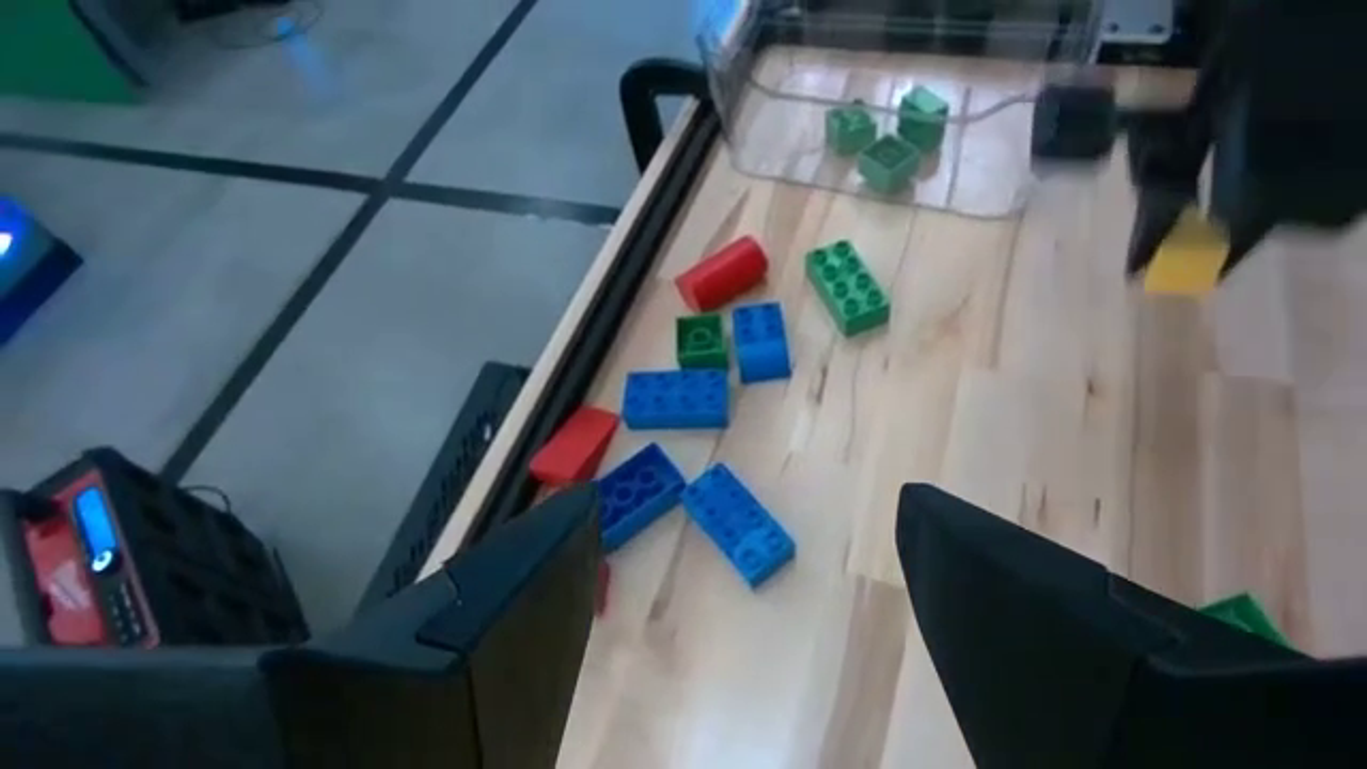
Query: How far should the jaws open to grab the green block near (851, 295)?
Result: 1.4 inches or so.
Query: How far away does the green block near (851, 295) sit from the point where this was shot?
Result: About 17.6 inches.
